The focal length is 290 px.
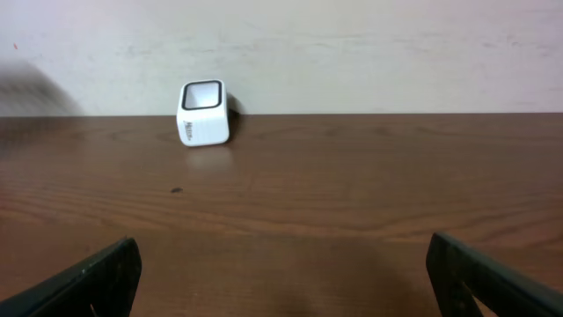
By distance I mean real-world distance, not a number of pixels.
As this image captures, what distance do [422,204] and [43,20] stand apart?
78.5 cm

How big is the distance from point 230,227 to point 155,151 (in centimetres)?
25.7

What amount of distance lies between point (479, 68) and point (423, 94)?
0.101m

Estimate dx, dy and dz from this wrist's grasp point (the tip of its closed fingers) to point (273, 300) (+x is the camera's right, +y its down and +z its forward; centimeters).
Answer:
(-0.5, 9.5, 16.2)

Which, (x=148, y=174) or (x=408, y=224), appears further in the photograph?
(x=148, y=174)

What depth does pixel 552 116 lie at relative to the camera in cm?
53.0

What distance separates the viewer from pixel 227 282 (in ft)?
0.905

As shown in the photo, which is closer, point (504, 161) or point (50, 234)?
point (50, 234)

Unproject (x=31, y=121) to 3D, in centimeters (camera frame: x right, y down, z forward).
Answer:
(-60.1, -8.8, 68.6)

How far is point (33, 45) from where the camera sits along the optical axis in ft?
2.028

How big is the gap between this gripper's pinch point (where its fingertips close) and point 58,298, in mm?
58

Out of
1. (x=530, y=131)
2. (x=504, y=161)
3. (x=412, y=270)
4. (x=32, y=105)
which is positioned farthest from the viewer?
(x=32, y=105)

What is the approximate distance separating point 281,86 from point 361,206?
326mm

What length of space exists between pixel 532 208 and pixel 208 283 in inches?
14.85

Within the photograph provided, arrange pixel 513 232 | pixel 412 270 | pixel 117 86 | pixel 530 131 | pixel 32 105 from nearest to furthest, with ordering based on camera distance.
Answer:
pixel 412 270 < pixel 513 232 < pixel 530 131 < pixel 117 86 < pixel 32 105

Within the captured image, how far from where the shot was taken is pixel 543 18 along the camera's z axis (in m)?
0.468

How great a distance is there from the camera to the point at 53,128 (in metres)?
0.640

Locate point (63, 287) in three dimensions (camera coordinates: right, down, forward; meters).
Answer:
(-0.050, 0.030, 0.065)

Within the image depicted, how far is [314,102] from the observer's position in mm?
595

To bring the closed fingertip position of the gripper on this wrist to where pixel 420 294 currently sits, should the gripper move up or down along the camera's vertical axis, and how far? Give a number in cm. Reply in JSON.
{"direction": "down", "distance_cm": 8.7}

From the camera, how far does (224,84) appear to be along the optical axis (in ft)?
1.787

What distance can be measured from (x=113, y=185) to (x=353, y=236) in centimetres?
35.7

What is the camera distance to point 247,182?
1.362 feet

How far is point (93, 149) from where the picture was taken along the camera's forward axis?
0.537m

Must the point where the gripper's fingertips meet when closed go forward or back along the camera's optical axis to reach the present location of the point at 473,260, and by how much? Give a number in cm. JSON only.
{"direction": "back", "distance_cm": 2.2}

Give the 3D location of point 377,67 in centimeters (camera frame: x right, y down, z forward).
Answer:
(18.8, -17.1, 54.1)

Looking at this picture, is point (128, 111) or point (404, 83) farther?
point (128, 111)
